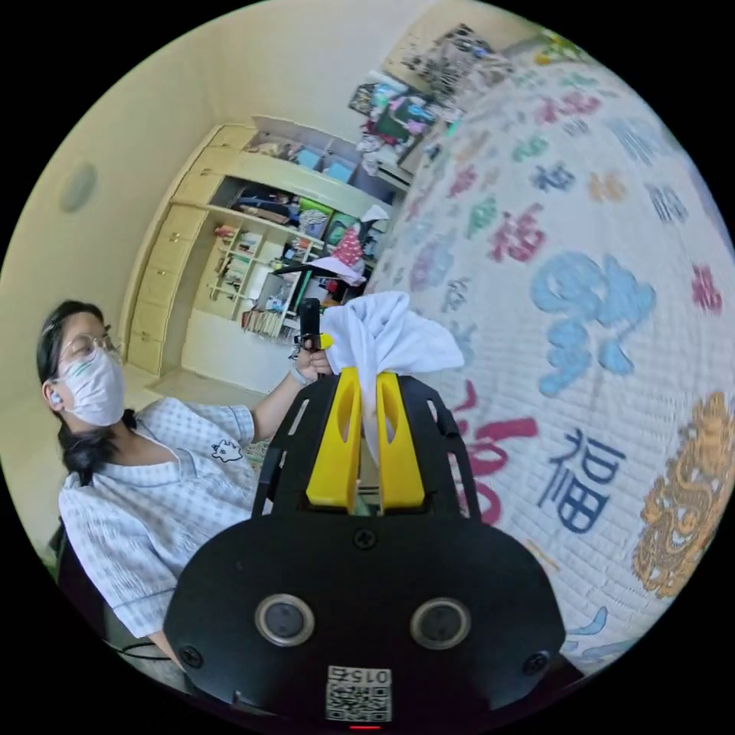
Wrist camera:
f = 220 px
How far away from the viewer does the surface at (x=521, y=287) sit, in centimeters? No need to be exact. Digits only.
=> 23
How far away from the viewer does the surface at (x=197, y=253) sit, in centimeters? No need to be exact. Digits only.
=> 193
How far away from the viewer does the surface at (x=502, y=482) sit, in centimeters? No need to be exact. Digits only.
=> 19
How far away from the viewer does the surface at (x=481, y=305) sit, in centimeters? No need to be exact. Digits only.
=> 29
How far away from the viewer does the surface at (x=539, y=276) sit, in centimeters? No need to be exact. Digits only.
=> 20
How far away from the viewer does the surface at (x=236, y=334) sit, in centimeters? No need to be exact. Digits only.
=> 257
